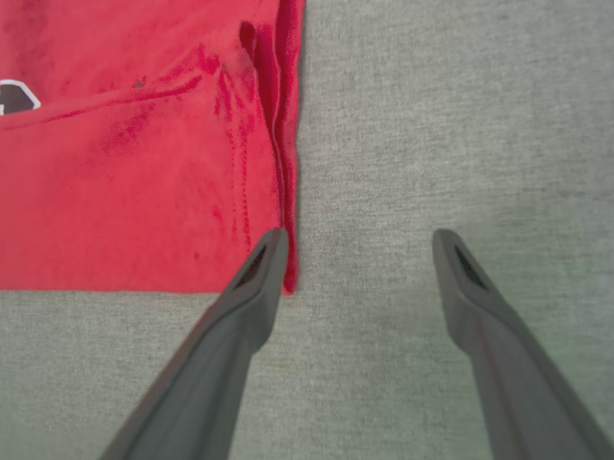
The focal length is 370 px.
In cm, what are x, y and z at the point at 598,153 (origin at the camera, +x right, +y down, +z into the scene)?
(9.9, -2.6, 11.1)

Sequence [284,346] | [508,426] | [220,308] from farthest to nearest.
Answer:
[284,346]
[220,308]
[508,426]

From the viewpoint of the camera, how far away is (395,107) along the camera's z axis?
0.137 metres

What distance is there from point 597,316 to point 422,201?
6.9 cm

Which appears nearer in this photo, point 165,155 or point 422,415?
point 422,415

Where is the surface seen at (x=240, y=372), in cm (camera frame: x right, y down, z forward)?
(-1.3, 2.8, 7.5)

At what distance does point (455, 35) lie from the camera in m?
0.131

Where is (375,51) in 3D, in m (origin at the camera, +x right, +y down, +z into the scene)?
(0.027, -0.072, 0.142)

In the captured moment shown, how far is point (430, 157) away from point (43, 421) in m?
0.225

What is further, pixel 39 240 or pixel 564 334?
pixel 39 240

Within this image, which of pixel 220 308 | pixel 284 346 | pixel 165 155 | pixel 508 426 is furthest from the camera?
pixel 165 155

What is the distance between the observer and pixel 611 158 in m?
0.109

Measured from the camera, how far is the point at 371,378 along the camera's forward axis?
134 mm

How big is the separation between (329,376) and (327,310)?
25 mm

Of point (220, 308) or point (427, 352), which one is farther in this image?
point (427, 352)

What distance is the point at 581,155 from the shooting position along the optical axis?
0.113m

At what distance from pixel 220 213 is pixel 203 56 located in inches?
2.90

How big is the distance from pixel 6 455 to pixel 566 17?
0.335 meters

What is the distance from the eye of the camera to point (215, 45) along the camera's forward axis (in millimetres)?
167

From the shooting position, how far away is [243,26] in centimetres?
15.8

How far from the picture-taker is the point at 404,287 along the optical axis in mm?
131

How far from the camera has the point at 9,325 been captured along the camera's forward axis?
205 mm

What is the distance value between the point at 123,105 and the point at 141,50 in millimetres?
31
